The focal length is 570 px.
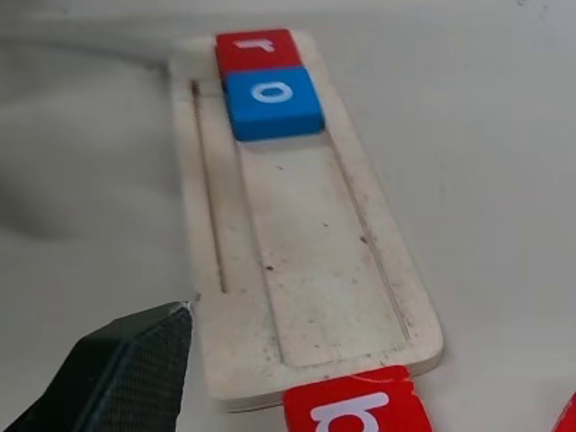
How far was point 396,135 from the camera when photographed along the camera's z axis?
7.89 inches

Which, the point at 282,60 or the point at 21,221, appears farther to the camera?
the point at 282,60

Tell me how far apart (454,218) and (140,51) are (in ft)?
0.50

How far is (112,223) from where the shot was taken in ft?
0.57

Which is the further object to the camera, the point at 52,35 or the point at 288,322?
the point at 52,35

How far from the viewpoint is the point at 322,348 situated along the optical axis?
0.14 meters

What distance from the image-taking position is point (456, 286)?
15.1 cm

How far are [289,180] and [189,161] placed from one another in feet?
0.11

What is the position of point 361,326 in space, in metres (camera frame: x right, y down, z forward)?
(0.019, 0.028, 0.141)

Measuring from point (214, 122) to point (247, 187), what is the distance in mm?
37

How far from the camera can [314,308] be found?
0.478 ft

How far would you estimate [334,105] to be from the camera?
0.21 metres

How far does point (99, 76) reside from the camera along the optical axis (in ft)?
0.77

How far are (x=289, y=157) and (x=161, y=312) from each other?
0.359ft

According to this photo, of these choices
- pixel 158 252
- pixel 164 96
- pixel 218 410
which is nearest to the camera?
pixel 218 410

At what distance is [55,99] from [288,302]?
133 millimetres

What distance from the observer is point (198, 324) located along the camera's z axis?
14.7 cm

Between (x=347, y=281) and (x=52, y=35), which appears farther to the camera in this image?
(x=52, y=35)

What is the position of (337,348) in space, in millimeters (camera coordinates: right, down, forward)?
(12, 32, 136)

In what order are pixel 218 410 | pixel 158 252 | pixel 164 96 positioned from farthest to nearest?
pixel 164 96
pixel 158 252
pixel 218 410

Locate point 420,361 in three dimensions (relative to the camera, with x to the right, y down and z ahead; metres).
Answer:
(0.031, 0.034, 0.131)

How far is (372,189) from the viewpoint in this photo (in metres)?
0.18

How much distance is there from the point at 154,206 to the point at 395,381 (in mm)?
93
